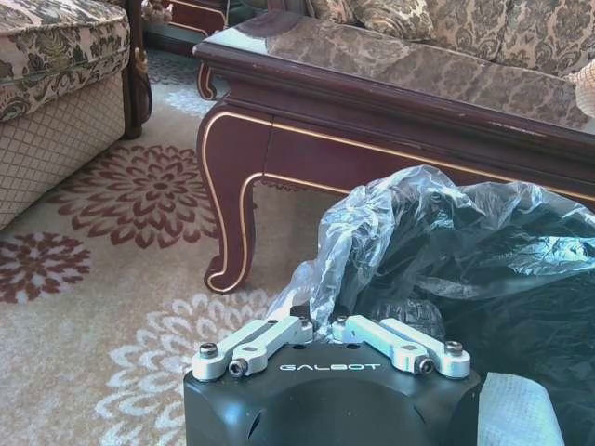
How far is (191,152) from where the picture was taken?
1.312m

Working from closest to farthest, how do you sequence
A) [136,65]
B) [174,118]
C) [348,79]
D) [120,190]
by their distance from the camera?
[348,79] < [120,190] < [136,65] < [174,118]

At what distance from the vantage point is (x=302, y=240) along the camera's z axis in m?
1.030

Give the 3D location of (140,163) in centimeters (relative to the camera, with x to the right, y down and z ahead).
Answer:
(-50.9, -20.7, 117.8)

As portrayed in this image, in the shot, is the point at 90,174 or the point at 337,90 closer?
the point at 337,90

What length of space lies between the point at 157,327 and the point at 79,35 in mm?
630

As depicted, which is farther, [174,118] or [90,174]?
[174,118]

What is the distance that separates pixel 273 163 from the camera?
24.60 inches

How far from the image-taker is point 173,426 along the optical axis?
22.30 inches

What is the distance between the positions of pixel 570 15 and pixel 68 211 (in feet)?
8.121

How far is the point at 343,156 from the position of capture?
1.994 ft

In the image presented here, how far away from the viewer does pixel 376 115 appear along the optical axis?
56.0cm

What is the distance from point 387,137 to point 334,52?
0.204 meters

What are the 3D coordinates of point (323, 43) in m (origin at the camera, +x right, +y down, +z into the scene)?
(0.048, -0.367, 0.722)

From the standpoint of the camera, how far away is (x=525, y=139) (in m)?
0.544

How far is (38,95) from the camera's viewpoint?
702 mm

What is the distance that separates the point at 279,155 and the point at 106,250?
50.0 centimetres

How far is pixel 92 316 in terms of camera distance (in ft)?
2.276

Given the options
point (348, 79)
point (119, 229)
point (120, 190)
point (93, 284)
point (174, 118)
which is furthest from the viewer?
point (174, 118)

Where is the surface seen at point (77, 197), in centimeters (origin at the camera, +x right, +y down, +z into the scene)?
(-59.1, -8.2, 97.3)

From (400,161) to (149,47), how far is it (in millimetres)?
2332

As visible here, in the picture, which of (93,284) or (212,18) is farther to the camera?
(212,18)

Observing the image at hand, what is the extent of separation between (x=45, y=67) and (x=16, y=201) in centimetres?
29.4
